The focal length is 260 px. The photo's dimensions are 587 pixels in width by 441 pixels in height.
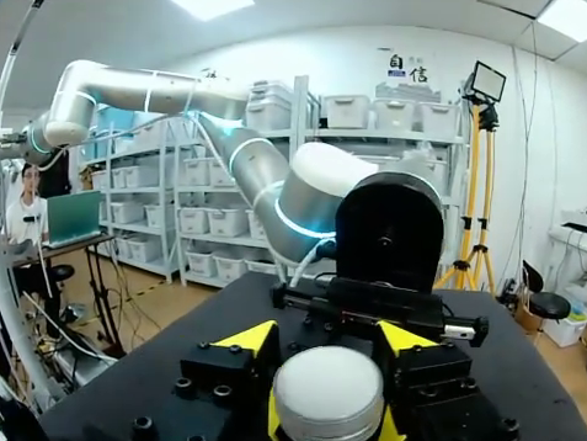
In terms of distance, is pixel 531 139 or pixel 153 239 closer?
pixel 531 139

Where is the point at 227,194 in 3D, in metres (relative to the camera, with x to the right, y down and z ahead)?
(-0.608, -0.243, 2.310)

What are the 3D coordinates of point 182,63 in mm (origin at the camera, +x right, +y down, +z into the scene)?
(-1463, -1973, 2637)

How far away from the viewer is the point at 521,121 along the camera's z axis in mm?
1546

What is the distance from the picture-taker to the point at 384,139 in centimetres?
173.4

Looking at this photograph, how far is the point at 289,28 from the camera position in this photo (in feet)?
6.925

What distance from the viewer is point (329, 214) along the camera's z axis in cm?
31.3

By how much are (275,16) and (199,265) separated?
8.027 ft

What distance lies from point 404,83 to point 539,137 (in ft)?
4.658

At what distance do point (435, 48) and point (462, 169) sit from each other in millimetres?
1285

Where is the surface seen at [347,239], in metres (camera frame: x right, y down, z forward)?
(0.034, 0.012, 0.159)

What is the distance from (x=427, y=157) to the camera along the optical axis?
1385mm

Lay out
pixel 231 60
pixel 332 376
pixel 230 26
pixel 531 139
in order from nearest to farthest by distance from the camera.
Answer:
pixel 332 376 → pixel 531 139 → pixel 230 26 → pixel 231 60

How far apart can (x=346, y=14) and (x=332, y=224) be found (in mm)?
2442

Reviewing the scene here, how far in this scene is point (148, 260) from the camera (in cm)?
253.3

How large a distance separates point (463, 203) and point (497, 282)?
3.756ft

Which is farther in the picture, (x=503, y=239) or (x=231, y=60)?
(x=231, y=60)

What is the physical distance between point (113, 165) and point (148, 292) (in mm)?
1797

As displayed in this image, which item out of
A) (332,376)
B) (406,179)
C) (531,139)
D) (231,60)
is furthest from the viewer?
(231,60)

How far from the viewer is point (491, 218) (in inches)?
70.76

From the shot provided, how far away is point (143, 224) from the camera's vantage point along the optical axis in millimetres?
2522

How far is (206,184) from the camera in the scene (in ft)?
7.073

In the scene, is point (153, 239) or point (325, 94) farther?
point (153, 239)
